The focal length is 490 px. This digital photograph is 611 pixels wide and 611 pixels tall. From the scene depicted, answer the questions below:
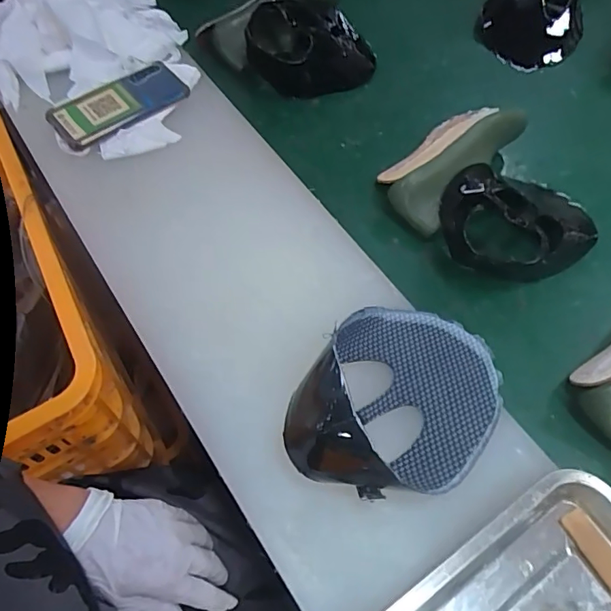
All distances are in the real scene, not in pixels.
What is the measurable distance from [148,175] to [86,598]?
42.7 cm

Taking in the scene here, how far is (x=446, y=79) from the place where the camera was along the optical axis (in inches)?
30.43

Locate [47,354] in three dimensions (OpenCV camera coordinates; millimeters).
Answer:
(-311, 59, 589)

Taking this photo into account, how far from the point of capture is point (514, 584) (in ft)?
1.258

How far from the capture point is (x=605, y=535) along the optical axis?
0.405 meters

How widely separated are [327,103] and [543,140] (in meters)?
0.314

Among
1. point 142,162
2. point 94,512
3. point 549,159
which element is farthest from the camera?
point 549,159

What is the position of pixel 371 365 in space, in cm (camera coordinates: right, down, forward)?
(6.2, 5.6, 46.4)

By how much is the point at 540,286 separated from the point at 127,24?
0.639 meters

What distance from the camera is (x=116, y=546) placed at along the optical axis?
369mm

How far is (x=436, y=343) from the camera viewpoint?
48.1cm

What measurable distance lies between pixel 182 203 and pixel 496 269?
379 mm

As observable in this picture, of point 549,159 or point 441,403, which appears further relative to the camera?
point 549,159

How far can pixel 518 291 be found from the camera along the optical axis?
0.582 m

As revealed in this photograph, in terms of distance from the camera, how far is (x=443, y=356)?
476mm

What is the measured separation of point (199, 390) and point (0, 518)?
202 millimetres

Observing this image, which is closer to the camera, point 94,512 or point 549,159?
point 94,512

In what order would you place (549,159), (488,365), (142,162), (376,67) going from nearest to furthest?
(488,365) → (142,162) → (549,159) → (376,67)

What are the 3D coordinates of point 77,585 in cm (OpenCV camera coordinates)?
(-14.6, 17.9, 31.3)

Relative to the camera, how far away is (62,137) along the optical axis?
1.911ft

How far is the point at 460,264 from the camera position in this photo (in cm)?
59.5

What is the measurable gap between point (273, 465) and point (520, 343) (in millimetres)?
303
